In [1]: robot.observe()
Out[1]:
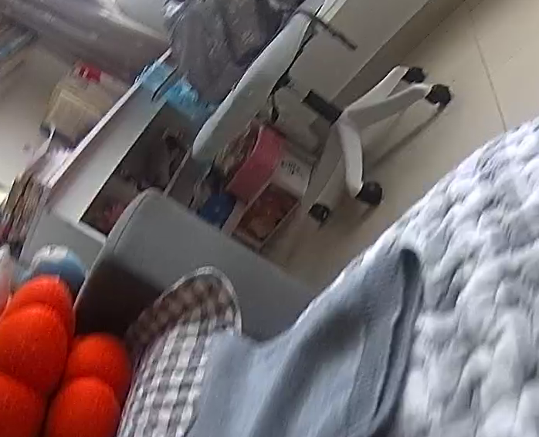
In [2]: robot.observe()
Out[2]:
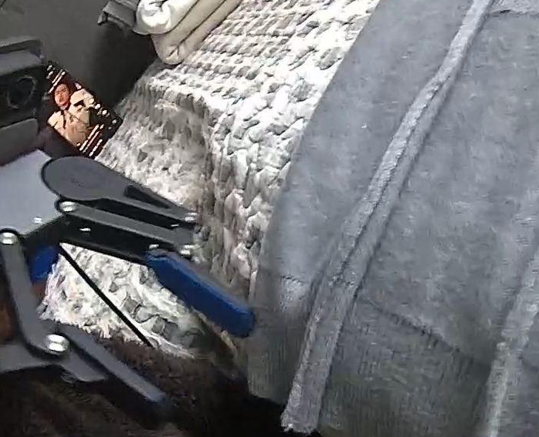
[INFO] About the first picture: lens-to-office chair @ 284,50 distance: 1.3 meters
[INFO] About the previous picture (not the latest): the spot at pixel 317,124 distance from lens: 2.2 meters
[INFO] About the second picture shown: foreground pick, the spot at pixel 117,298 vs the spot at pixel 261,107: the spot at pixel 261,107
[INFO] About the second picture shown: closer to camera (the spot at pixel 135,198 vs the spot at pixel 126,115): the spot at pixel 135,198
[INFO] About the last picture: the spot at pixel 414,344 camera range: 0.2 meters
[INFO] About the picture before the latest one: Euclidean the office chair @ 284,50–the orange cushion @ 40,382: 0.9 meters
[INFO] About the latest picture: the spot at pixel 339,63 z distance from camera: 0.3 meters
